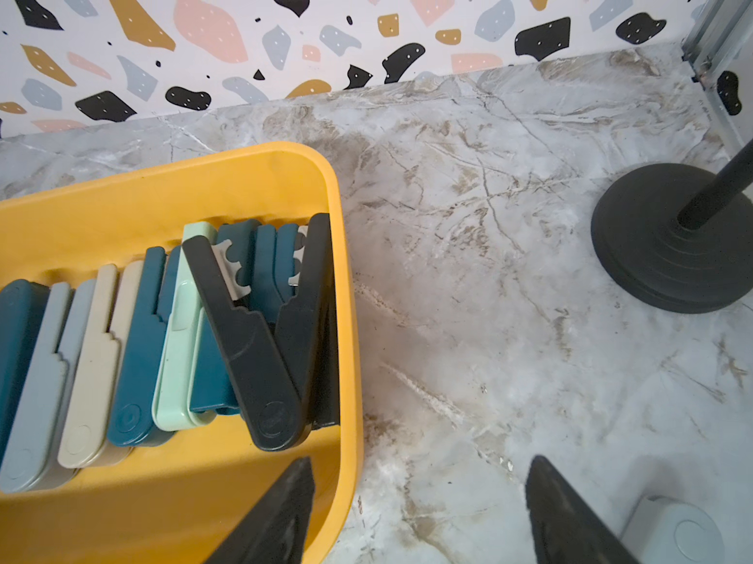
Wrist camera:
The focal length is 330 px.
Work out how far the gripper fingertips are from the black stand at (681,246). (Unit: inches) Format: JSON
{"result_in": 9.5}

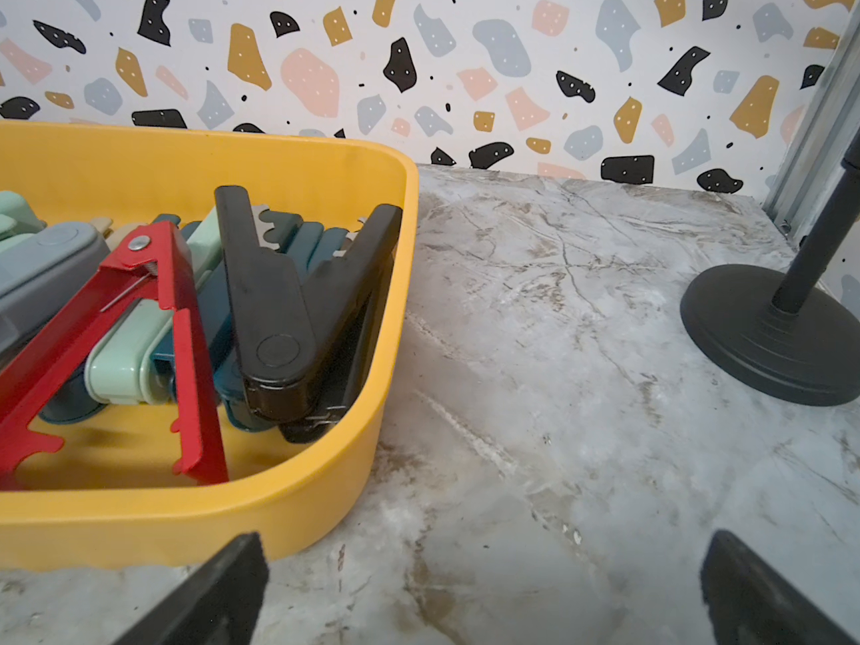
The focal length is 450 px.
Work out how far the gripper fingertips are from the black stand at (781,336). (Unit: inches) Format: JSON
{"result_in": 10.2}

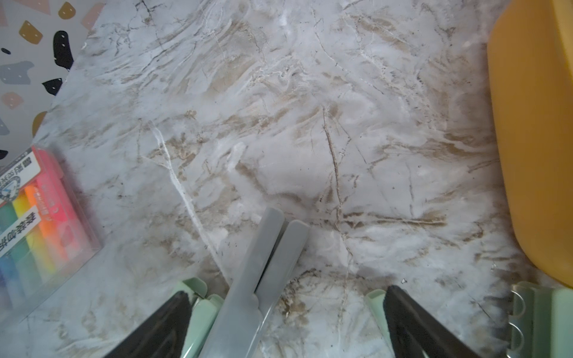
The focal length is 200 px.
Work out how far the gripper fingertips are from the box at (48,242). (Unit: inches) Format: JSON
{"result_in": 9.1}

